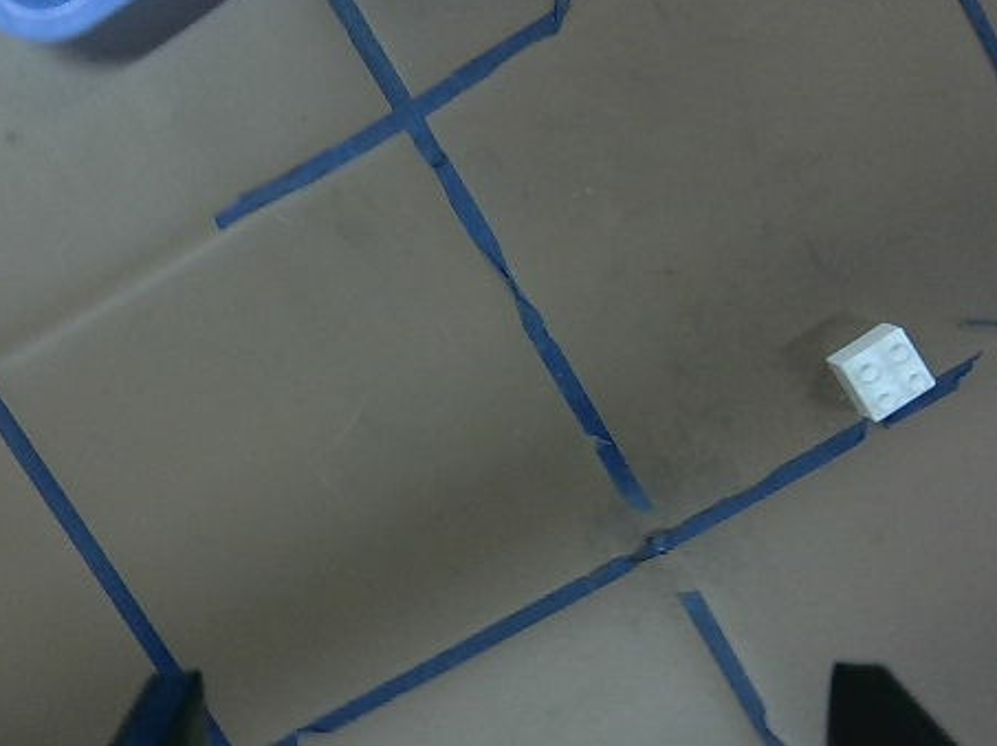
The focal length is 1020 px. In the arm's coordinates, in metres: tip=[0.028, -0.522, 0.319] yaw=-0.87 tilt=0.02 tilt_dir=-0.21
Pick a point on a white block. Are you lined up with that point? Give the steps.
White block: at (879, 368)
Spot straight below the gripper: (456, 386)
Gap right in the image ≈ 0.190 m
Gap up in the image ≈ 0.008 m
Image right, in the arm's axes = (cos(yaw), sin(yaw)) = (cos(-0.87), sin(-0.87)) = (0.645, -0.764)
Image up, in the arm's axes = (-sin(yaw), cos(yaw)) = (0.764, 0.645)
Move = gap right × image right + gap up × image up = 0.190 × (0.645, -0.764) + 0.008 × (0.764, 0.645) = (0.129, -0.140) m
New position = tip + move = (0.028, -0.522) + (0.129, -0.140) = (0.157, -0.662) m
Distance to move = √(0.129² + (-0.140)²) = 0.190 m
Lined up (within 0.02 m)? 0.190 ≥ 0.02, so no
